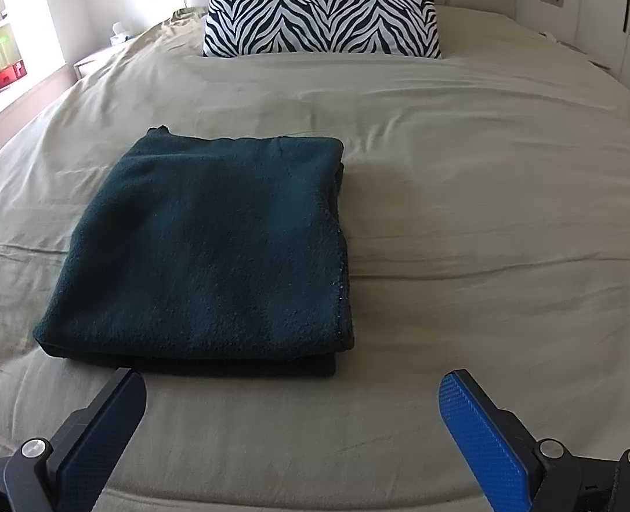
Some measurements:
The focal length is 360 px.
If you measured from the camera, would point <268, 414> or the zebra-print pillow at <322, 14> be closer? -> Point <268, 414>.
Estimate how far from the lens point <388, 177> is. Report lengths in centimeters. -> 36.5 cm, roughly.
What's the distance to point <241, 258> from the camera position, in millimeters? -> I'd say 248 mm.
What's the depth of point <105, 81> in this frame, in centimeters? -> Somewhere near 72.3 cm.
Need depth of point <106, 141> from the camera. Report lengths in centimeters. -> The camera is 47.4 cm from point <106, 141>.
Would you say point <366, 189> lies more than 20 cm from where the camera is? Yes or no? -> Yes.
